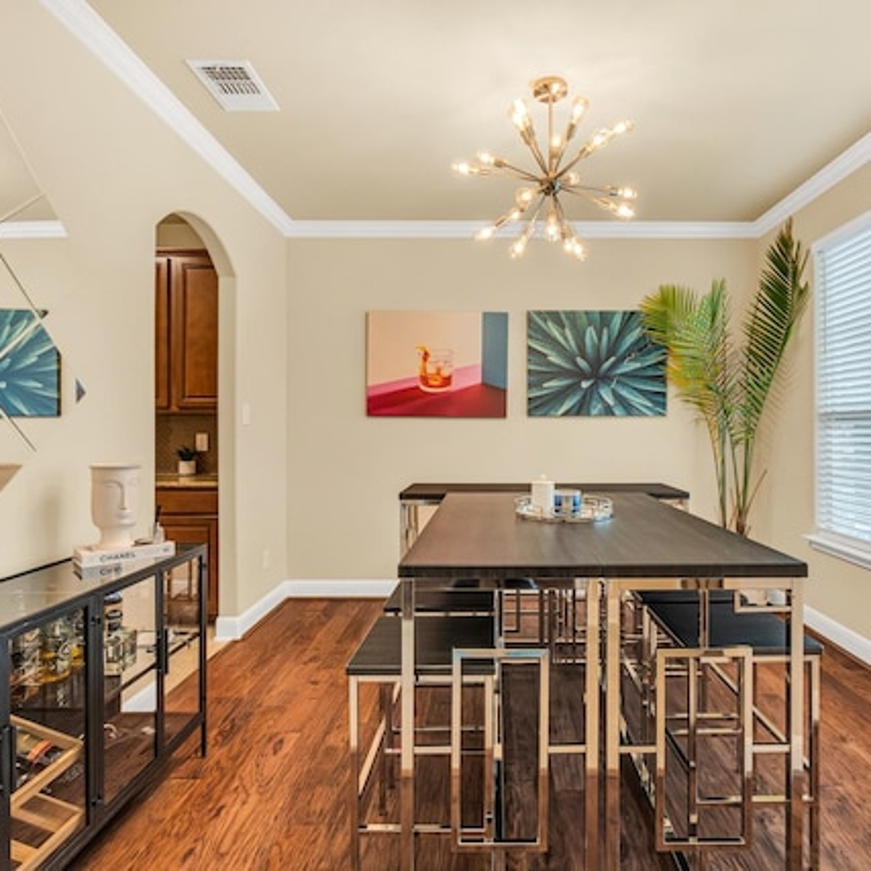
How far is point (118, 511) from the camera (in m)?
1.97
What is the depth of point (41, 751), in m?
1.52
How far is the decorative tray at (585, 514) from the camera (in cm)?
216.0
